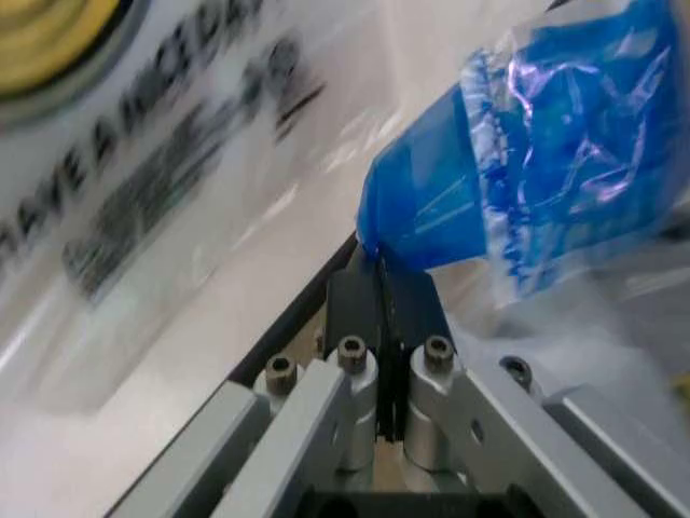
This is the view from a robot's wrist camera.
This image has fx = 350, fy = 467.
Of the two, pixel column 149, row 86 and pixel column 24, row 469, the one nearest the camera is pixel column 149, row 86.
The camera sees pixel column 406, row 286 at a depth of 12 centimetres.
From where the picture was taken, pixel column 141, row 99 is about 19 centimetres away.
